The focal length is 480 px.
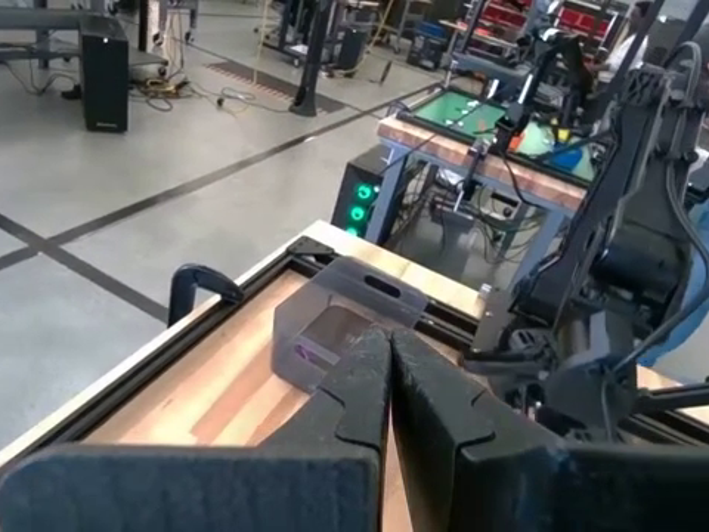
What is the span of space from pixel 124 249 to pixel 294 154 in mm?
1750

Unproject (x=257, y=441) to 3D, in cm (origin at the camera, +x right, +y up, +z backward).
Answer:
(-10.0, -18.0, -48.9)

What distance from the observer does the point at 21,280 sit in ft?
5.838

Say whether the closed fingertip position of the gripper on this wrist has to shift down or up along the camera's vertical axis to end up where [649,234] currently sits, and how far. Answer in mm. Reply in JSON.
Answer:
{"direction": "up", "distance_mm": 46}

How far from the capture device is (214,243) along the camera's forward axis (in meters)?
2.335

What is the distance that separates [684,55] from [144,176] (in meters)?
2.718

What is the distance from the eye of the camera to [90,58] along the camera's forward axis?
110.32 inches

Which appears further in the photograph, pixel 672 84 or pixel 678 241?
pixel 672 84

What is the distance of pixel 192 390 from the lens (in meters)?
0.518

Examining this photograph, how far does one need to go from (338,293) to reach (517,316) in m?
0.258

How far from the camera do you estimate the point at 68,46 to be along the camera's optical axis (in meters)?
3.463

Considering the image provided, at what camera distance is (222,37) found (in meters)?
5.740

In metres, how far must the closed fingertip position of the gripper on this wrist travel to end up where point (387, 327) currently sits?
0.585

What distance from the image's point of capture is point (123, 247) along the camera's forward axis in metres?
2.119

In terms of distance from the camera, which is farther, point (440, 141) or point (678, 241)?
point (440, 141)

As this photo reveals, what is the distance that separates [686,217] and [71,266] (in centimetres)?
208.2

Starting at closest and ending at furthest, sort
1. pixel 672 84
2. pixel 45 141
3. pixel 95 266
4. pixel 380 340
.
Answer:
pixel 380 340 → pixel 672 84 → pixel 95 266 → pixel 45 141

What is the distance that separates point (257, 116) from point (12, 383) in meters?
3.113

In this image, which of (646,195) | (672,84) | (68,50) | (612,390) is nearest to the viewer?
(612,390)

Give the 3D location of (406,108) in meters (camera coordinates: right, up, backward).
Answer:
(0.202, 0.609, -1.859)

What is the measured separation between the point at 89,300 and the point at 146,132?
180.4 centimetres

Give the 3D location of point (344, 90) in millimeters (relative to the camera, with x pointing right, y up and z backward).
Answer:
(-113, 2005, -5493)

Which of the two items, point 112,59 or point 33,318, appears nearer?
point 33,318

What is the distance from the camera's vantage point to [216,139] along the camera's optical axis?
340.4 cm

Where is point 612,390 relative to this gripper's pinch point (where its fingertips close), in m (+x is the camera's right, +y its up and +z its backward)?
(0.188, -0.075, -0.254)

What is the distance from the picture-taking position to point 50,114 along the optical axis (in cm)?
304.0

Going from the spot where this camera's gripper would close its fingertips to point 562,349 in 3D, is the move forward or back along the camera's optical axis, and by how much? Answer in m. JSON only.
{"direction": "forward", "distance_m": 0.289}
